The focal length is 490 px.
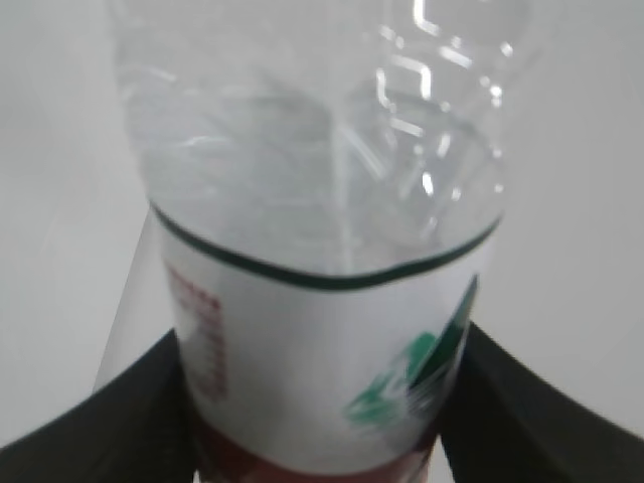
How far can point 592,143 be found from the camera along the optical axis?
0.406 meters

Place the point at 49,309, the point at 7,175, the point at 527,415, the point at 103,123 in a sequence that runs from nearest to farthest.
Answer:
the point at 527,415 → the point at 7,175 → the point at 49,309 → the point at 103,123

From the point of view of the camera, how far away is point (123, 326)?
47.5 centimetres

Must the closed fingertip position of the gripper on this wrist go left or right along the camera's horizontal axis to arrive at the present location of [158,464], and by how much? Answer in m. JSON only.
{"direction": "left", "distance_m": 0.025}

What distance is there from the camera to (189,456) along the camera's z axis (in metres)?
0.095

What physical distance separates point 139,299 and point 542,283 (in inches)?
14.57

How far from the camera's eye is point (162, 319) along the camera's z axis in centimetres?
47.2

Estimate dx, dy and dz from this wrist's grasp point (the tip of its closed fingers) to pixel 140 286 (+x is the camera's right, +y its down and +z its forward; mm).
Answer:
(-181, 37, 369)

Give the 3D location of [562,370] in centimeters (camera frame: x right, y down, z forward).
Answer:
(19.2, 11.9, 40.0)

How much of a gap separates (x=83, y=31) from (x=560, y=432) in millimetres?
468

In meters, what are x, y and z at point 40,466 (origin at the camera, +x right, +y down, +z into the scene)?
(-0.035, 0.030, 0.061)

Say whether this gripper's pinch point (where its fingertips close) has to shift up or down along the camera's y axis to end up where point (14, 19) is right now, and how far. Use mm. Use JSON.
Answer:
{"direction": "up", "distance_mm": 168}

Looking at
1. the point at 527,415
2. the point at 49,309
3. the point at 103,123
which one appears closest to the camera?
the point at 527,415

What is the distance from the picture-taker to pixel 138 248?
20.04 inches

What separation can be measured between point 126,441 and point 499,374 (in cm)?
6.1

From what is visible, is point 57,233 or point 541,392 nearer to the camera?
point 541,392

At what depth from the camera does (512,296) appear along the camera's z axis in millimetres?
416

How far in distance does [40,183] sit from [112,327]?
163 mm

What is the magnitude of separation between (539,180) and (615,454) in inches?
15.01

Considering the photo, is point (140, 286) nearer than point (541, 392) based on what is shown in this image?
No

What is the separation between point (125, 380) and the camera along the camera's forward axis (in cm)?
8.5

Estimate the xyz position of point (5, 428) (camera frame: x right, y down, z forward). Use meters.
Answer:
(-0.229, 0.147, 0.357)

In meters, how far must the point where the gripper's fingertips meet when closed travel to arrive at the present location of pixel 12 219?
0.323

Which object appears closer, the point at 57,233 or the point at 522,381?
the point at 522,381

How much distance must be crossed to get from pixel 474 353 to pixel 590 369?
1.203 feet

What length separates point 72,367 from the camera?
1.416 ft

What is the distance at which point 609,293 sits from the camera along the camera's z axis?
15.86 inches
